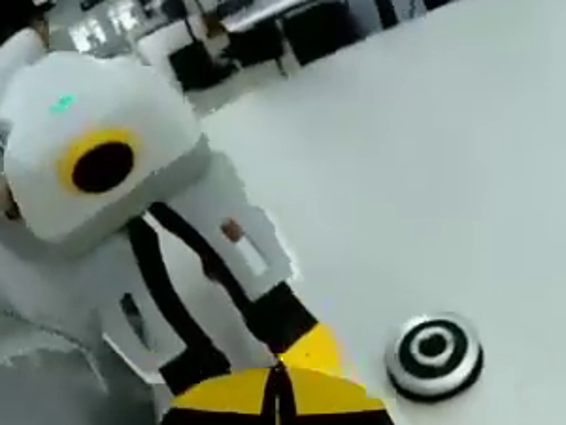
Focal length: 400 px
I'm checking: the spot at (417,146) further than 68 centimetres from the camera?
no
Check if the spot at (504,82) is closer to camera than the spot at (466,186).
no
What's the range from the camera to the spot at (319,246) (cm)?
About 27.6 centimetres from the camera.
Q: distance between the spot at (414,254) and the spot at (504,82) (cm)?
Close to 28.6 centimetres.
